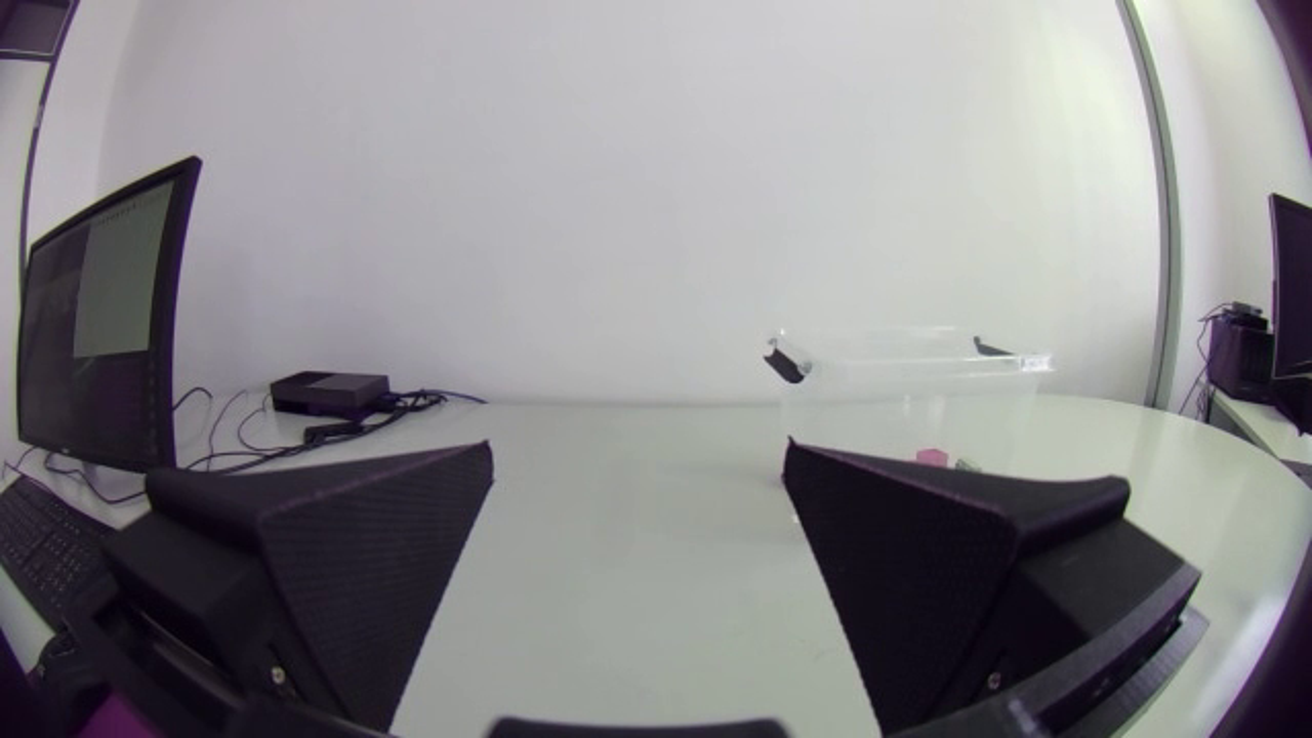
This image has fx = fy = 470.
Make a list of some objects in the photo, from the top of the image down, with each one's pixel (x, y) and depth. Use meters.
- clear plastic container: [925, 394], 0.338 m
- black electronic device: [351, 396], 0.692 m
- black cable: [408, 402], 0.787 m

